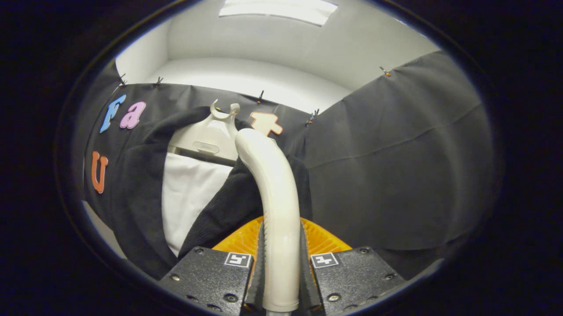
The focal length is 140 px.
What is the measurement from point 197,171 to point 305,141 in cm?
82.3

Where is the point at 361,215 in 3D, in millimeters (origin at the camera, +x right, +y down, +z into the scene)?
(237, 196, 362)

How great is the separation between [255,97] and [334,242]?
0.965 m

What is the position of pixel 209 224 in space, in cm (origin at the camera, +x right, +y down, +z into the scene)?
(-10.1, 9.8, 14.9)

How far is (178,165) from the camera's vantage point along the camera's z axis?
7.14 inches

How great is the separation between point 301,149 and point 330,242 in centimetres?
85.4

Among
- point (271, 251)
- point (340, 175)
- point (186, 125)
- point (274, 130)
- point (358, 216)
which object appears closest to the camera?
point (271, 251)

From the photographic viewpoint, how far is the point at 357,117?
0.517 metres

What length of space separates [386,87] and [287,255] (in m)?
0.636

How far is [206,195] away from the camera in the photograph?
7.25 inches

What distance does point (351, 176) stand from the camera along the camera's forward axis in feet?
1.513

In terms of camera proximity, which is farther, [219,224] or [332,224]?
[332,224]

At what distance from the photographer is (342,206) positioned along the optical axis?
0.445 meters

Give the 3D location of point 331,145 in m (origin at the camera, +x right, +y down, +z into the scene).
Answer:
(0.215, -0.080, 0.640)

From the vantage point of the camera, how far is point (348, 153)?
513 millimetres

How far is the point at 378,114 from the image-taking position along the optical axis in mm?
408

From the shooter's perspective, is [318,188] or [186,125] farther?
[318,188]

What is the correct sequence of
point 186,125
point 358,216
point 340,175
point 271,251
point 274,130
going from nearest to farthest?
1. point 271,251
2. point 186,125
3. point 358,216
4. point 340,175
5. point 274,130

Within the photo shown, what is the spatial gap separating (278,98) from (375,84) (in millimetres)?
710

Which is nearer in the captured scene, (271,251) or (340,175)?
(271,251)

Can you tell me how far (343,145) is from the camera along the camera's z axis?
556 mm

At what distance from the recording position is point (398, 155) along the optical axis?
30.8 cm

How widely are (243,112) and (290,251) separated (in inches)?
33.26
